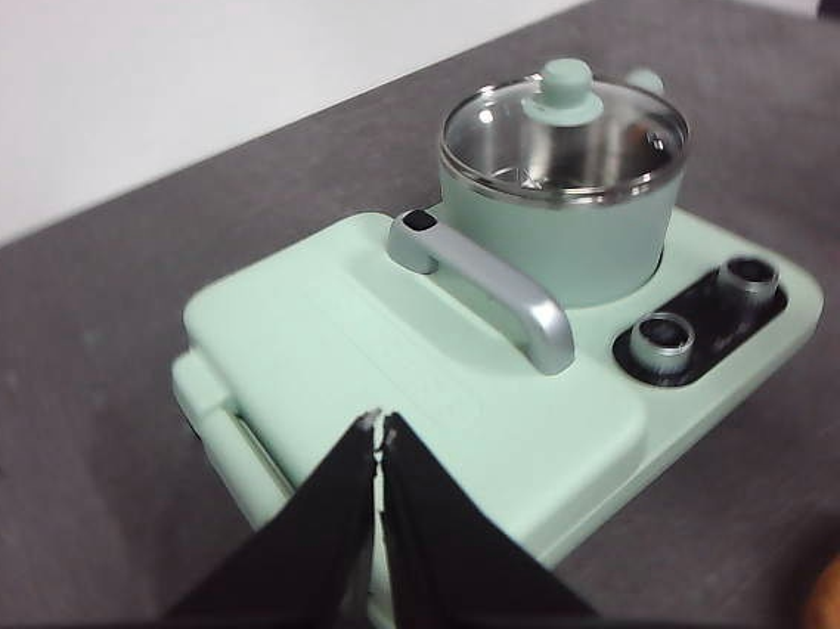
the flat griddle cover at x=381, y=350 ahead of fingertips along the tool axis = 24.3 cm
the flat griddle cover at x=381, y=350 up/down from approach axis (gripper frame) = 10.6 cm down
